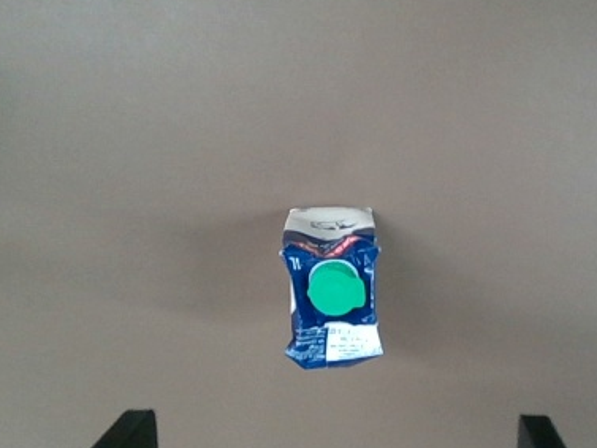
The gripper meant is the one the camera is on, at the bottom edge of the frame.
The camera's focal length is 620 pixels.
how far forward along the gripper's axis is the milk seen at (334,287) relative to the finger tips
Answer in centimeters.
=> 20.8
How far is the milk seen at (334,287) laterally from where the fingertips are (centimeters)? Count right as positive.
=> -1.7
